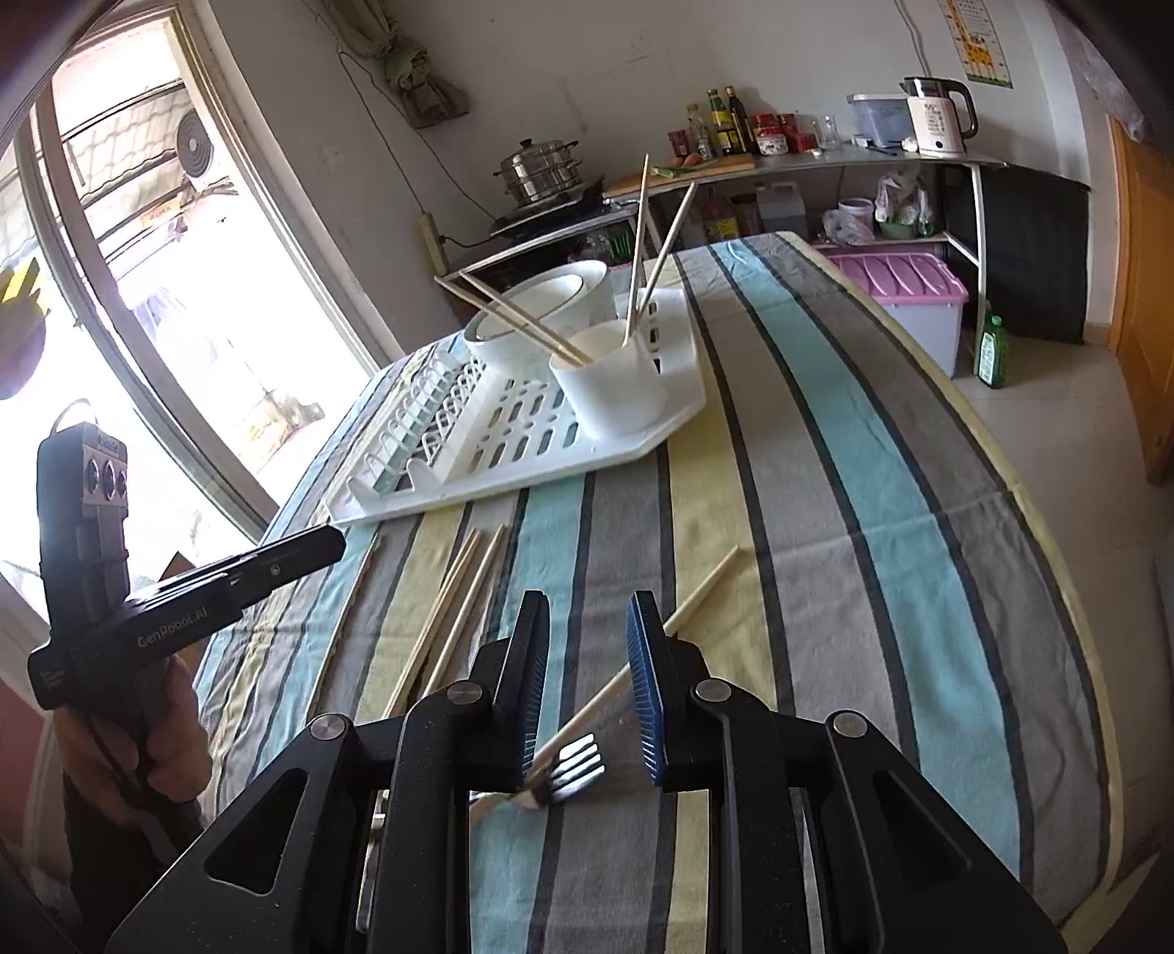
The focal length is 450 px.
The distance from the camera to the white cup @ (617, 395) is 29.1 cm.
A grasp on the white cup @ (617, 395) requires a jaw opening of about 6.3 cm.
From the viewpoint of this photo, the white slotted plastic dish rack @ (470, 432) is 41.5 cm away.
